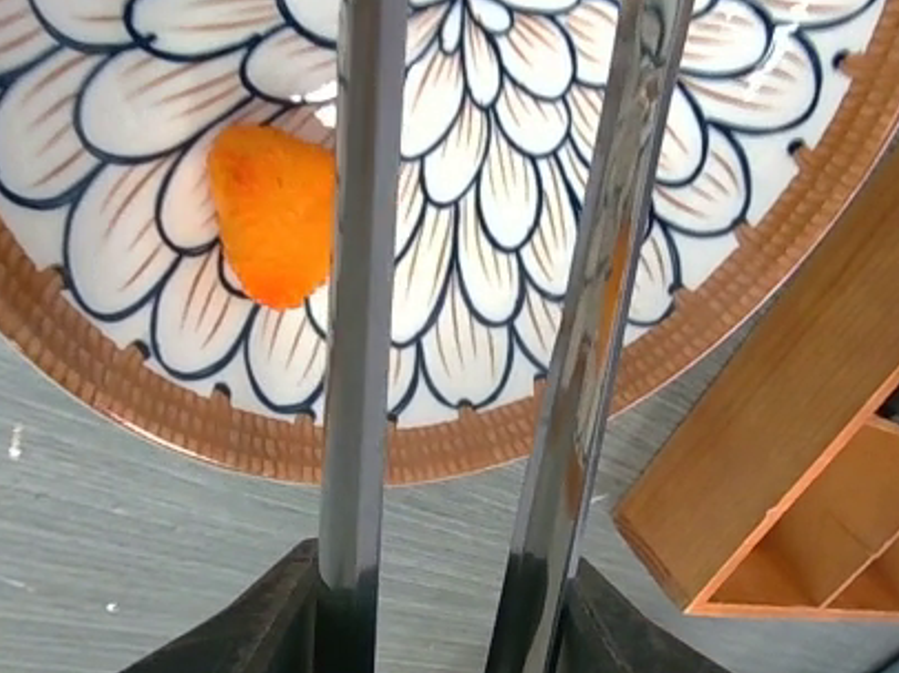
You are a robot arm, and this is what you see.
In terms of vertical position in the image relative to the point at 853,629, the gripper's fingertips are further up.
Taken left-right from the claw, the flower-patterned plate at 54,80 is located 0.061 metres to the left.
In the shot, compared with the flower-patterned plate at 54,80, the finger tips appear lower.
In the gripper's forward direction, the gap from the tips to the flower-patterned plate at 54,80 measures 0.053 metres.
